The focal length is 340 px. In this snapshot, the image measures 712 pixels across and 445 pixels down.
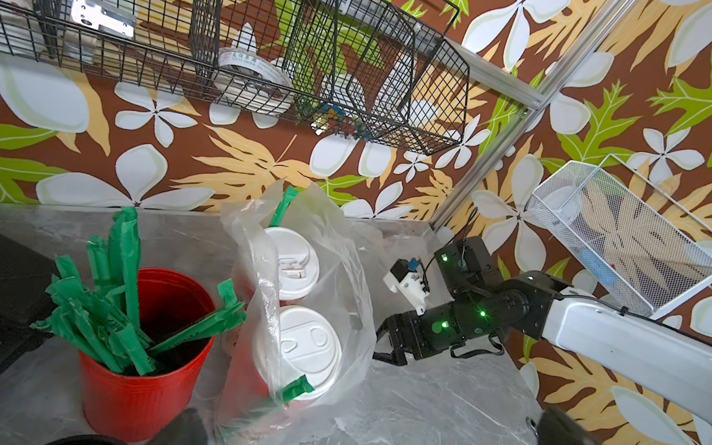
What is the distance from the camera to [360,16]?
0.457m

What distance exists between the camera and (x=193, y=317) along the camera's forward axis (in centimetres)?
36.2

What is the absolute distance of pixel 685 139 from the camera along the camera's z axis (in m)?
0.562

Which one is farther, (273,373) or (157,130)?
(157,130)

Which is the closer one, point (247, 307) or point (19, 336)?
point (247, 307)

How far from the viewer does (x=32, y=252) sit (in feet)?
1.247

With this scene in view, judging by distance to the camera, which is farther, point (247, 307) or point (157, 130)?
point (157, 130)

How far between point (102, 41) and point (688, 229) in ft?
2.719

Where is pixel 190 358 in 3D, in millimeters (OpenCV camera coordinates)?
(-169, 131, 350)

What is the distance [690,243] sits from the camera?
54.4cm

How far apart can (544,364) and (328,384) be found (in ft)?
2.109

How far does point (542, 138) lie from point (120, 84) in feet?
2.599

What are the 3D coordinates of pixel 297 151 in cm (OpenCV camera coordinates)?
(-10.5, -11.8, 62.3)

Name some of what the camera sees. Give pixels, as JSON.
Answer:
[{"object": "clear plastic carrier bag", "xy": [344, 273]}]

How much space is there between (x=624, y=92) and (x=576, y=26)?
15.4cm

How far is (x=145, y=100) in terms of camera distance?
0.465m

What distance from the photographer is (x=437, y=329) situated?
0.459 m

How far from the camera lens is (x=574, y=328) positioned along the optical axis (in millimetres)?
340
